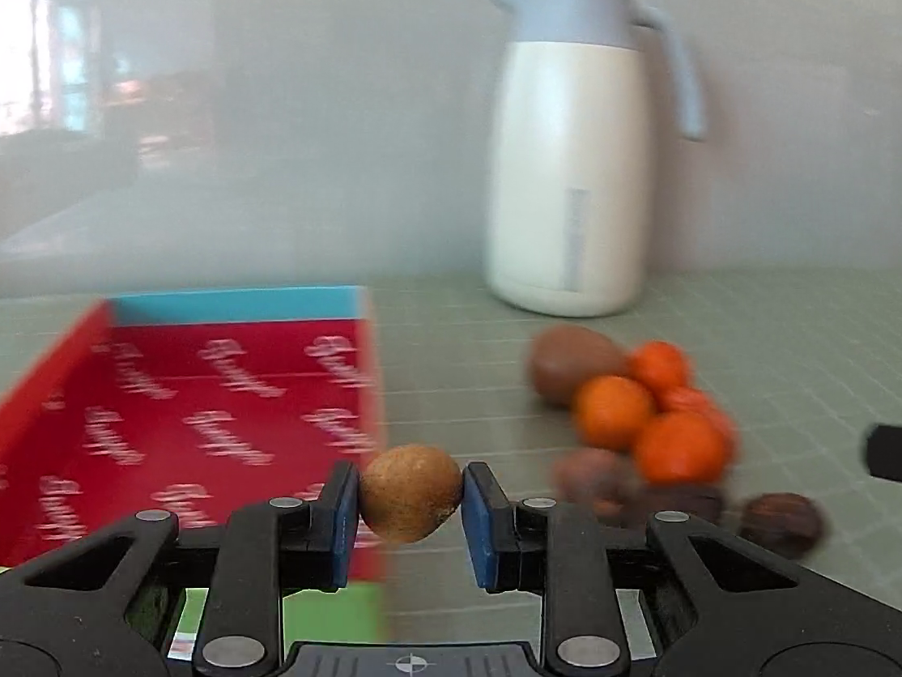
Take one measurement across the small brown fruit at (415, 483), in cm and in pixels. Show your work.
Real size: about 2.3 cm
Edges: (369, 527), (447, 454)
Size in pixels = sqrt((447 - 369)^2 + (527 - 454)^2) = 107 px
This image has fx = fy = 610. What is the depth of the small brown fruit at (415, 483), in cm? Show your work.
Distance from the camera = focal length * real size / size in pixels = 610 * 2.3 / 107 = 13.1 cm
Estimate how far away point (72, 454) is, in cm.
28.1
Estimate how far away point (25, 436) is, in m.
0.24
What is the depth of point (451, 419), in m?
0.33
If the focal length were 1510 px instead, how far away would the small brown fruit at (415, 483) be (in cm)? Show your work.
Distance from the camera = focal length * real size / size in pixels = 1510 * 2.3 / 107 = 32.5 cm
